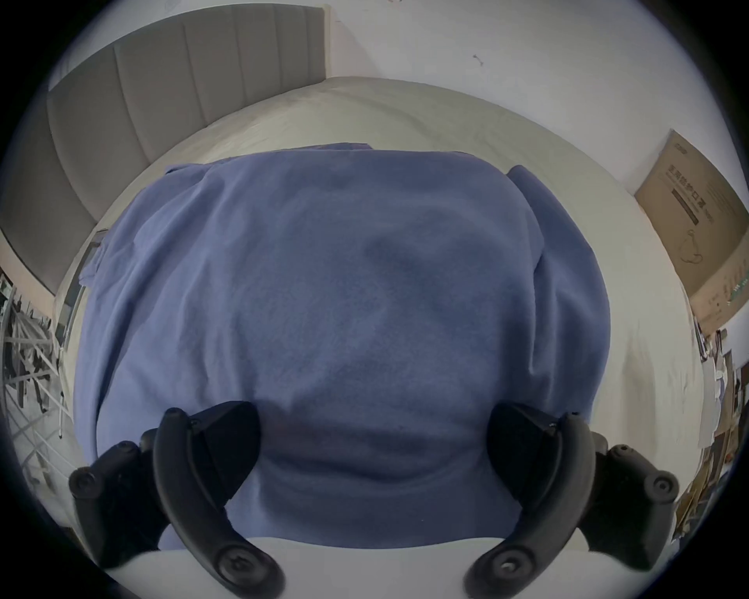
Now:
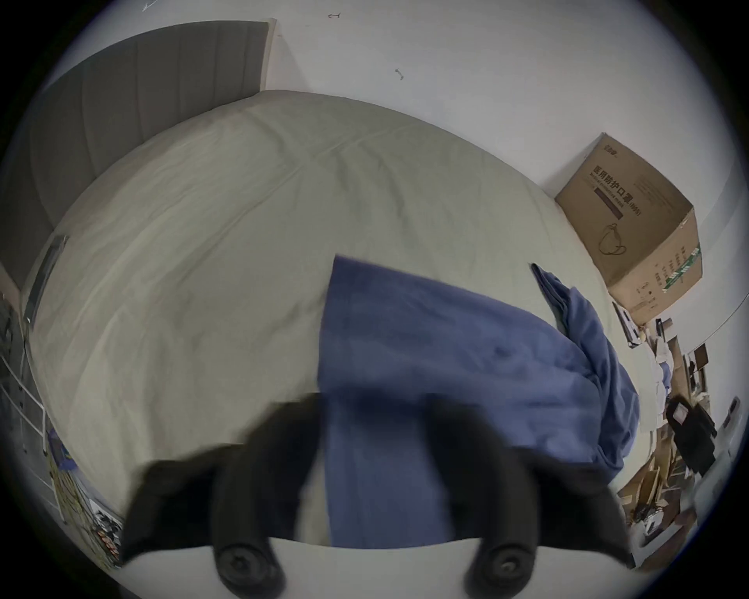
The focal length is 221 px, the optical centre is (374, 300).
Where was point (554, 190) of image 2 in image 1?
[633, 187]
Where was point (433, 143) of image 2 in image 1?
[536, 135]
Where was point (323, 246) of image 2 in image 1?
hidden
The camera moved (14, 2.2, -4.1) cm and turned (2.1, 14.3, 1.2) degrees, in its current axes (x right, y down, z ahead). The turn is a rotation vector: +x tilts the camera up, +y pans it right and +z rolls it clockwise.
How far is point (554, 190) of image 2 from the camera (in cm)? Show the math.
In image 1: (633, 187)
Lens distortion: too large to triangulate
Depth: about 79.0 cm
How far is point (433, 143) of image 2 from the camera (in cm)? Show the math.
In image 1: (536, 135)
Lens distortion: too large to triangulate
Depth: about 51.0 cm
